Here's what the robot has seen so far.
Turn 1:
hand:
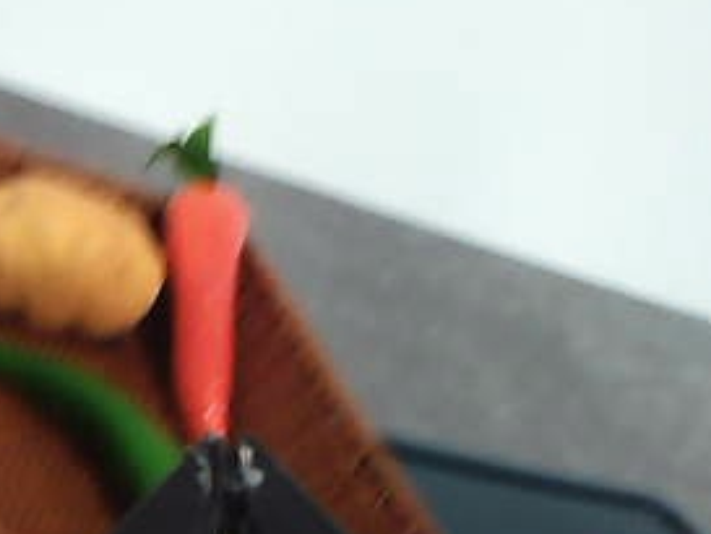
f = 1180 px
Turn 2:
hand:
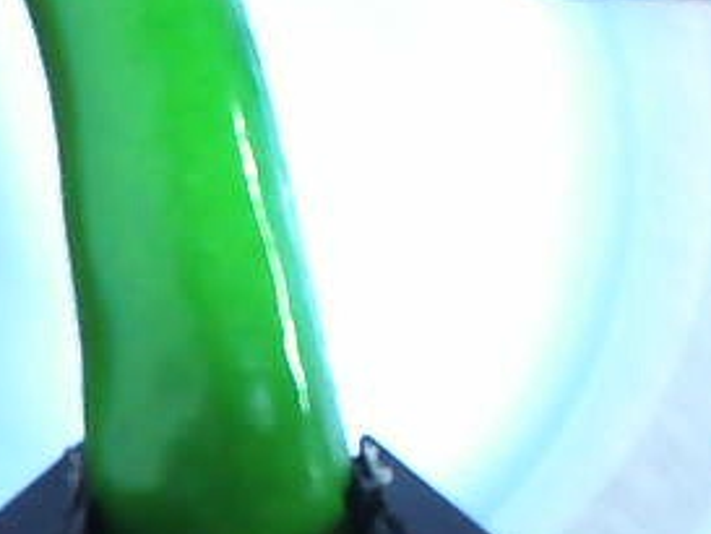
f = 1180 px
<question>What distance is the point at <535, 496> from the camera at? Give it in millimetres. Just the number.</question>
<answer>393</answer>
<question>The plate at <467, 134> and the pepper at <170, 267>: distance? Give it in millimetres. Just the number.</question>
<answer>306</answer>
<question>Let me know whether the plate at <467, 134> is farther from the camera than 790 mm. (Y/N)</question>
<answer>N</answer>
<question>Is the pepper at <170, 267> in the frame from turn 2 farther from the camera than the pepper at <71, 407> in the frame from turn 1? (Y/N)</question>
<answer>N</answer>
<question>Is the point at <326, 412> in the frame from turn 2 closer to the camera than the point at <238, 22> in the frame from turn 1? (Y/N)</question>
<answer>Y</answer>
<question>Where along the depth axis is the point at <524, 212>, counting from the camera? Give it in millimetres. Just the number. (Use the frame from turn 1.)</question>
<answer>1056</answer>
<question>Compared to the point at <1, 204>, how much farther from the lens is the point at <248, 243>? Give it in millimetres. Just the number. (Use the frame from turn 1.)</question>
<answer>96</answer>
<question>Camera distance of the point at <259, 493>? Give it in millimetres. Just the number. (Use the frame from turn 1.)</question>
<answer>113</answer>
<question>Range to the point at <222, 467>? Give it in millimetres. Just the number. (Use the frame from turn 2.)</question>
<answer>109</answer>
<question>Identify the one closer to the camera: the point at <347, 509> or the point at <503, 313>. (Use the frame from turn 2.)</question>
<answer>point at <347, 509></answer>
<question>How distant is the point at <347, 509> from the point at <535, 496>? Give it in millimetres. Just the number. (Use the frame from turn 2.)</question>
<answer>287</answer>
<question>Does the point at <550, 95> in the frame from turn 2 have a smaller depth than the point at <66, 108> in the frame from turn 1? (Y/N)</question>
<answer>Y</answer>
